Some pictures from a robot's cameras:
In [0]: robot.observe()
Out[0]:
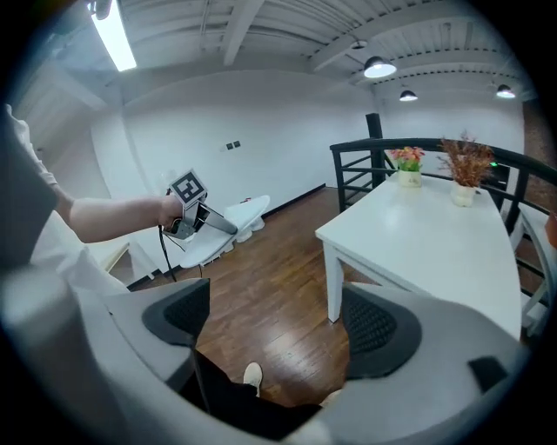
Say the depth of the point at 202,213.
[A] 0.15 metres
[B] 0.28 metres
B
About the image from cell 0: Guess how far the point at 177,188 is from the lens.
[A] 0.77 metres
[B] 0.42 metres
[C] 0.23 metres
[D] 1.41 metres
C
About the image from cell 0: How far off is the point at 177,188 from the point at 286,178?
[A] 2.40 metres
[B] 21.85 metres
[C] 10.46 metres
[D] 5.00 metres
A
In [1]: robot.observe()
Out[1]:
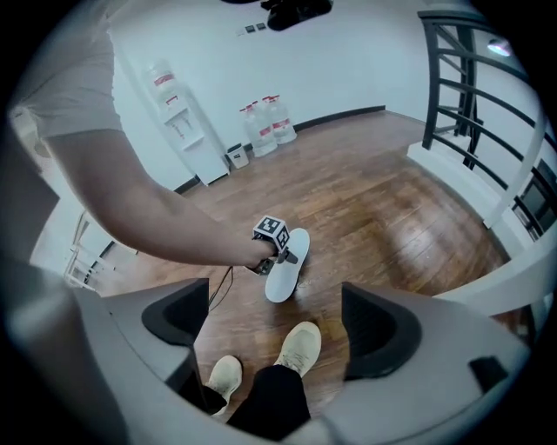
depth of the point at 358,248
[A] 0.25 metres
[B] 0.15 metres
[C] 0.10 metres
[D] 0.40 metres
D
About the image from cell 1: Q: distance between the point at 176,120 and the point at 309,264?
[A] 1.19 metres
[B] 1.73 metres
B
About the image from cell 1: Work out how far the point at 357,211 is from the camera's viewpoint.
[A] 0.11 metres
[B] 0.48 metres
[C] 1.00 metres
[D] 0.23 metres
B
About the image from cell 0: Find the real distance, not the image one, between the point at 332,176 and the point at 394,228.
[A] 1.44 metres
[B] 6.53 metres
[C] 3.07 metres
C
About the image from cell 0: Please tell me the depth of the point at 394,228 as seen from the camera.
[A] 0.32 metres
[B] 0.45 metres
A
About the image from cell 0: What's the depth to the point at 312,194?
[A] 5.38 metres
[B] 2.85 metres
B
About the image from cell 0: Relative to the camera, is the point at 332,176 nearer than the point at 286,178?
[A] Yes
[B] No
B
